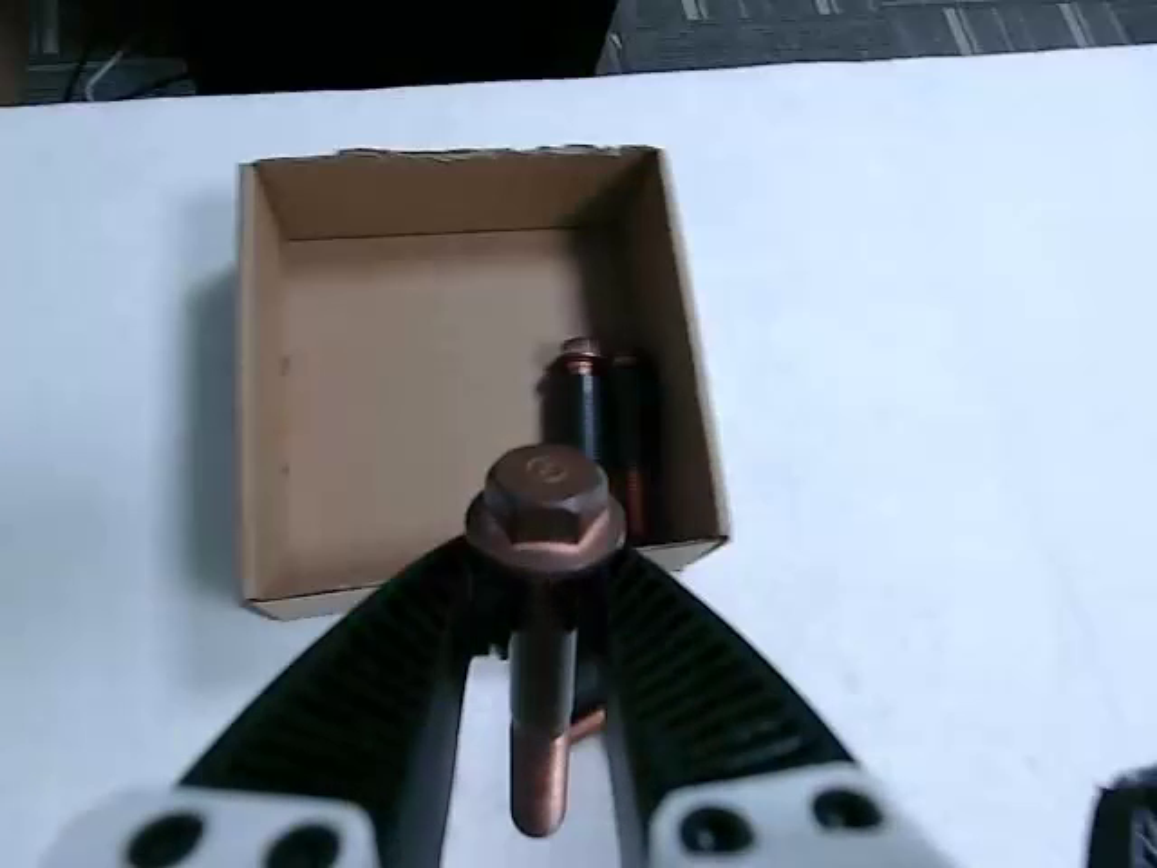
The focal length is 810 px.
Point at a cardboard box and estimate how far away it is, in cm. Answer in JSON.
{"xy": [416, 284], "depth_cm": 34.4}
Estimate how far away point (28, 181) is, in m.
0.344
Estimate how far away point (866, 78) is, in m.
0.423
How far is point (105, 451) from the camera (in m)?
0.308
